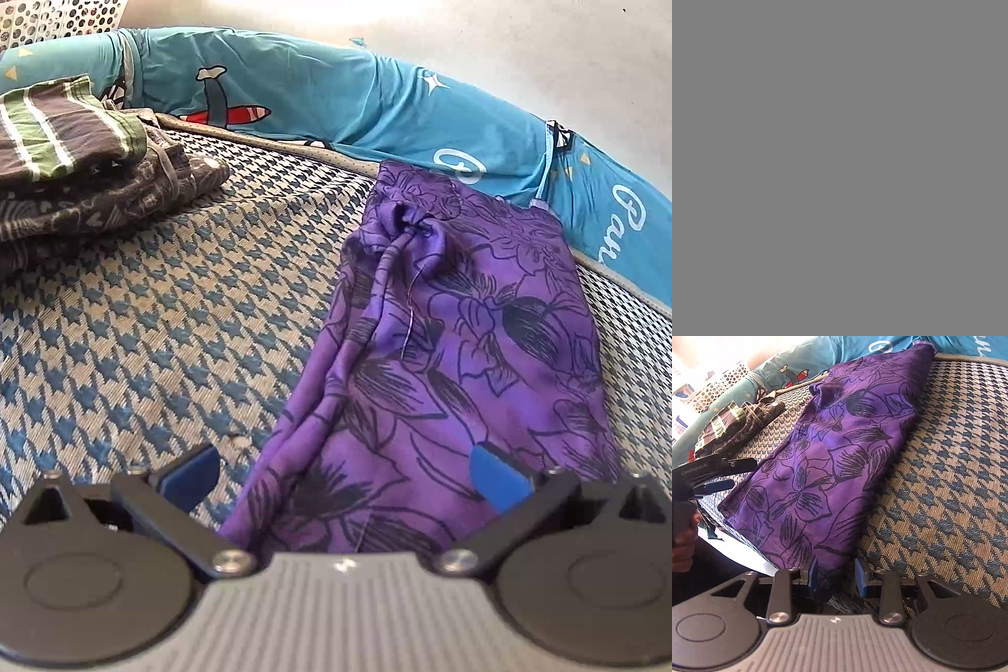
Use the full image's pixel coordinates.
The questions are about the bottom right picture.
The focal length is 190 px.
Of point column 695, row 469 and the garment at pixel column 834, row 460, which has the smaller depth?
Point column 695, row 469.
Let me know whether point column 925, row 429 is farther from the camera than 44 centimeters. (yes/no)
No.
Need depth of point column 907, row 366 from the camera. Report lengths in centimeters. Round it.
About 25 centimeters.
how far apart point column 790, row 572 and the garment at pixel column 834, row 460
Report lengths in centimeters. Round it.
About 17 centimeters.
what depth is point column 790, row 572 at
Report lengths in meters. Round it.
About 0.09 meters.
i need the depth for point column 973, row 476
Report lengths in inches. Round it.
About 6 inches.
